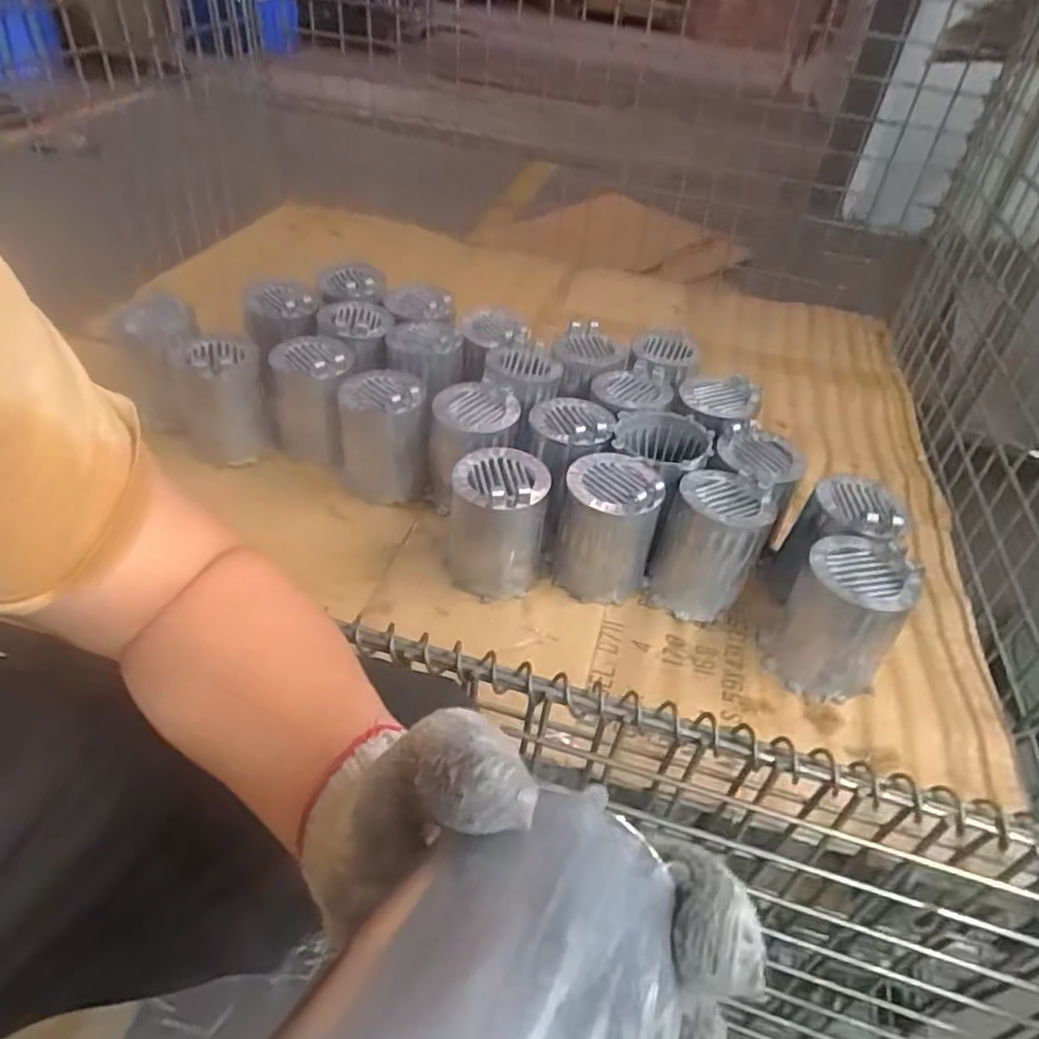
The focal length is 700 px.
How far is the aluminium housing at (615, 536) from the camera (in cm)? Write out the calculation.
Opposite edges: (621, 453), (595, 602)
Physical size ≈ 14.3 cm
Size in the image = √((621 − 595)² + (602 − 453)²) = 151 px
Distance from the camera = focal length × physical size ÷ size in the image = 700 × 14.3 ÷ 151 = 66.3 cm
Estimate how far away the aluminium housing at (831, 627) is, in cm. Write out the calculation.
Opposite edges: (881, 542), (798, 694)
Physical size ≈ 15.0 cm
Size in the image = √((881 − 798)² + (694 − 542)²) = 173 px
Distance from the camera = focal length × physical size ÷ size in the image = 700 × 15.0 ÷ 173 = 60.7 cm
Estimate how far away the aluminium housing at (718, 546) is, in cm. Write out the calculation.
Opposite edges: (737, 474), (682, 620)
Physical size ≈ 14.8 cm
Size in the image = √((737 − 682)² + (620 − 474)²) = 156 px
Distance from the camera = focal length × physical size ÷ size in the image = 700 × 14.8 ÷ 156 = 66.4 cm
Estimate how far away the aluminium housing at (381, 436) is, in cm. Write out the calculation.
Opposite edges: (381, 369), (381, 504)
Physical size ≈ 14.3 cm
Size in the image = 504 − 369 = 135 px
Distance from the camera = focal length × physical size ÷ size in the image = 700 × 14.3 ÷ 135 = 74.1 cm
